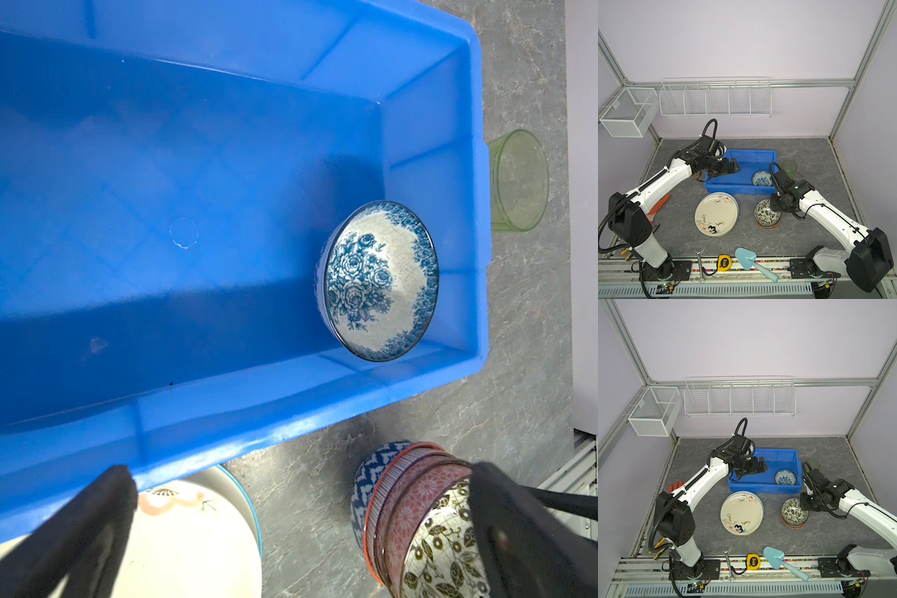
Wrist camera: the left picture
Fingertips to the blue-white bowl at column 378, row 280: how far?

23.9 centimetres

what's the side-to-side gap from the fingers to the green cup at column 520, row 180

Right by 20.1 centimetres

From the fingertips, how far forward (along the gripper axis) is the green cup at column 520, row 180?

24.1 centimetres

